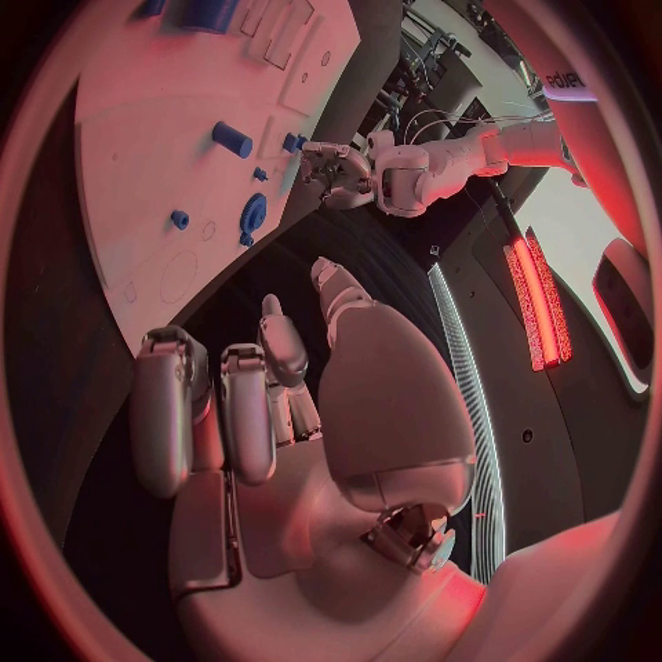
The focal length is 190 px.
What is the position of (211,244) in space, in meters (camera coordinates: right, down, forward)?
(-0.161, -0.097, 0.224)

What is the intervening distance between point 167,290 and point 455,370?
2.381 metres

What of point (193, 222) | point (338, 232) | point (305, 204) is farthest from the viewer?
point (338, 232)

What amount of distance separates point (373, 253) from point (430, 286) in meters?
1.750

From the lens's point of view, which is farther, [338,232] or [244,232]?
[338,232]

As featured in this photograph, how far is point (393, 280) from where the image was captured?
1.799 meters

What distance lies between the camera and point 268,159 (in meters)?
0.229

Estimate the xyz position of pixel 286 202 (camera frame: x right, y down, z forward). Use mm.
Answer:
(-95, -248, 401)

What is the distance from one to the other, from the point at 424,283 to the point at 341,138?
8.700ft

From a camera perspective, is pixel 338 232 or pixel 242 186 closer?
pixel 242 186

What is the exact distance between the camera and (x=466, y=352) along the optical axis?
5.824ft

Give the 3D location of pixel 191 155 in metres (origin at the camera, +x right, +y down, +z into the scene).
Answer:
(-0.115, -0.120, 0.106)

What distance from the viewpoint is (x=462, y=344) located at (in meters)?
1.875

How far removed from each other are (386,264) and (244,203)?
1.906 meters

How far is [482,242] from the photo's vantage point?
2.083 m

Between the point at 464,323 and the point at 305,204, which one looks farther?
the point at 464,323

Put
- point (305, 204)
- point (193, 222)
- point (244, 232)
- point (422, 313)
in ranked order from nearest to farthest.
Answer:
1. point (193, 222)
2. point (244, 232)
3. point (305, 204)
4. point (422, 313)

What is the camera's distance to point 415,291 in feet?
7.030

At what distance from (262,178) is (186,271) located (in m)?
0.150

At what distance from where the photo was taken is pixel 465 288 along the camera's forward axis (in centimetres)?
214.5

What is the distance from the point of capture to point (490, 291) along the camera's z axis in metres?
1.719

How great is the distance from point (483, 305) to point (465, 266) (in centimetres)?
75.8

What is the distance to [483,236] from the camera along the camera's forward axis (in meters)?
2.082
